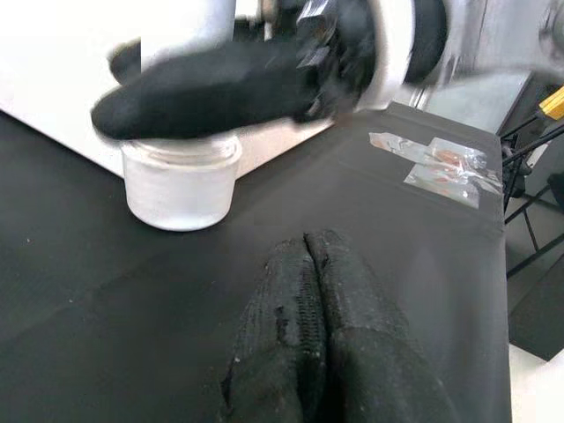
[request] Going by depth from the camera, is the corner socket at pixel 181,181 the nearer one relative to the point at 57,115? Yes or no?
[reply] Yes
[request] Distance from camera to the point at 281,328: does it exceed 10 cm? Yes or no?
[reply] No
